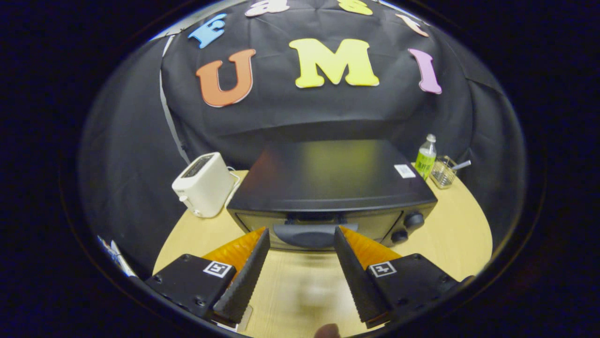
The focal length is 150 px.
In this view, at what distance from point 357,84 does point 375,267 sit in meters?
0.70

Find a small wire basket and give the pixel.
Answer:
(442, 173)

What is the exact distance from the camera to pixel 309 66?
497 millimetres

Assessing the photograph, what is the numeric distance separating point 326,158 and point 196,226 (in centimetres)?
44.7

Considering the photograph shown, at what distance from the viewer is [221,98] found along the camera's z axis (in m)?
0.56

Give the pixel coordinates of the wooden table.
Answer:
[450, 239]

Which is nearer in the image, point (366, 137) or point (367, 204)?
point (367, 204)

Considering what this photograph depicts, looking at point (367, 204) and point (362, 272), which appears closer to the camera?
point (362, 272)

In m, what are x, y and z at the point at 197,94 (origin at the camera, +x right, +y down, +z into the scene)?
(-0.561, -0.461, 0.532)

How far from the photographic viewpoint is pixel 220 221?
0.37 meters

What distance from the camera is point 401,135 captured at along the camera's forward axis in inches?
24.43

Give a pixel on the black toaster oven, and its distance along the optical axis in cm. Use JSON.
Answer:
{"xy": [327, 188], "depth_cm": 20.6}

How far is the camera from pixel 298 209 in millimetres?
179

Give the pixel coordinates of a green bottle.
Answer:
[426, 160]

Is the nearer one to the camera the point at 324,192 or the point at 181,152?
the point at 324,192

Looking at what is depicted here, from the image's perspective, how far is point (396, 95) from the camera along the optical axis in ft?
1.70

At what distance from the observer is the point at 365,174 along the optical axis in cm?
22.1

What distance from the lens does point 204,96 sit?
1.789 feet

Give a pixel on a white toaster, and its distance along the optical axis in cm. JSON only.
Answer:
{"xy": [202, 184], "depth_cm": 35.0}

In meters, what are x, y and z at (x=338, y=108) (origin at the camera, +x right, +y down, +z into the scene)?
(0.145, -0.310, 0.584)

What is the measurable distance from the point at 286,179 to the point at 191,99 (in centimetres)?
80.1

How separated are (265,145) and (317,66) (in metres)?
0.49
